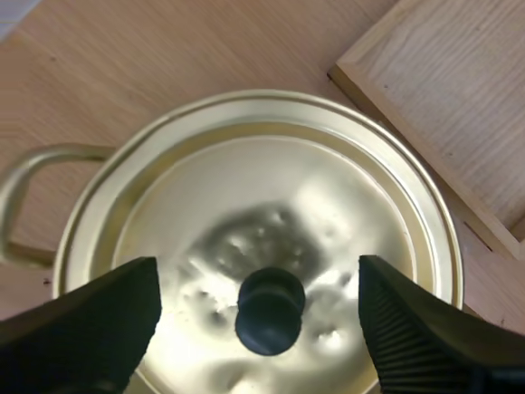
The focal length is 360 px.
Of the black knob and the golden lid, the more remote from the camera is the golden lid.
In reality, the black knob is 2 cm wide.
